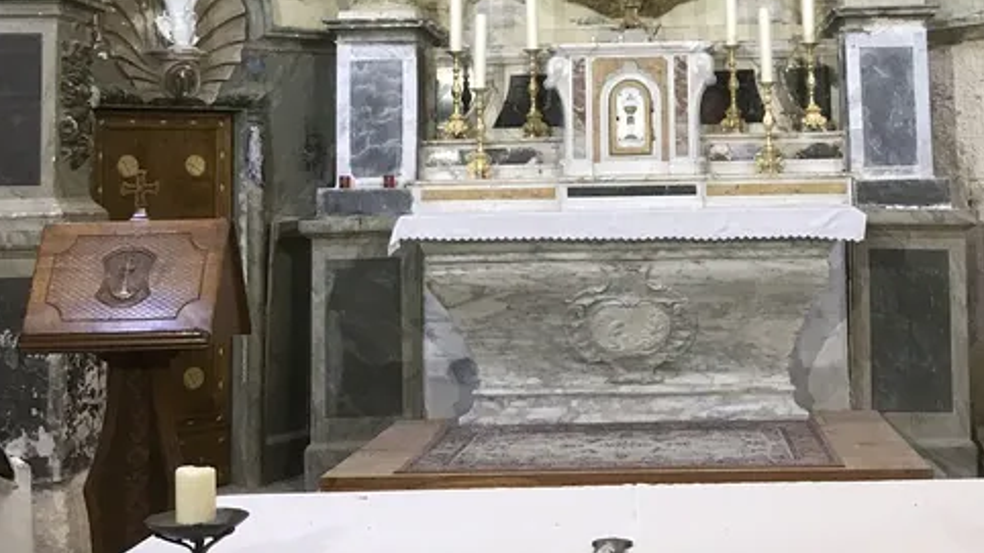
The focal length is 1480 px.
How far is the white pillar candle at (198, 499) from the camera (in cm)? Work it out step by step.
Opposite edges: (195, 465), (195, 525)
Actual span ≈ 11.6 cm
Span in the image = 525 − 465 = 60 px
Depth = focal length × actual span / span in the image = 1480 × 11.6 / 60 = 286.1 cm
